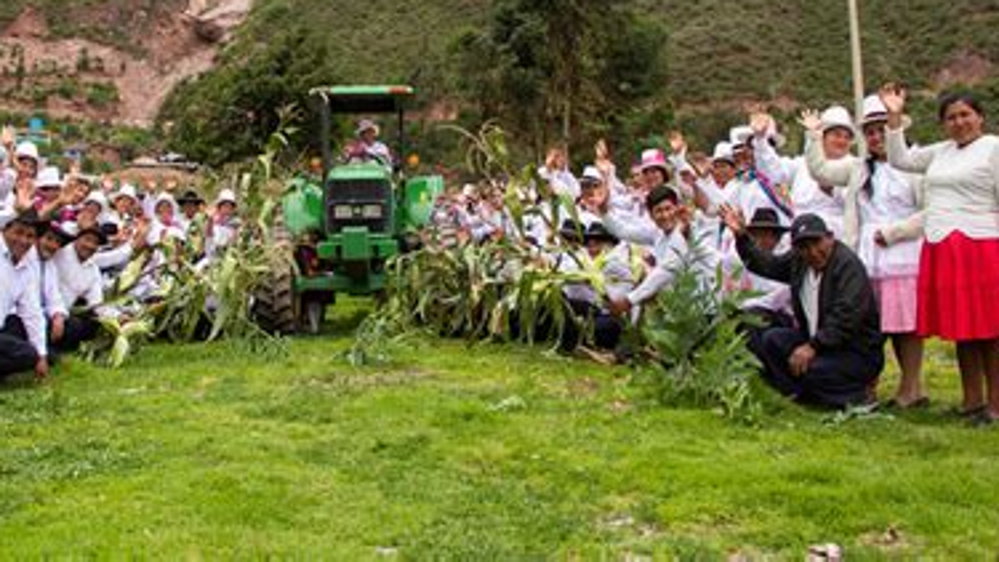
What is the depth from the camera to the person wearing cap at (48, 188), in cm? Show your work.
Edge pixels: (47, 166), (47, 203)
Real size across the line of sight ≈ 30.2 cm
Size in the image = 203 - 166 = 37 px
Focal length ≈ 1120 px
Depth = focal length · real size / size in the image = 1120 · 30.2 / 37 = 914.2 cm
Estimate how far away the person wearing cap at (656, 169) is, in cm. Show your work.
Edge pixels: (649, 148), (649, 191)
Real size across the line of sight ≈ 32.0 cm
Size in the image = 191 - 148 = 43 px
Depth = focal length · real size / size in the image = 1120 · 32.0 / 43 = 833.5 cm
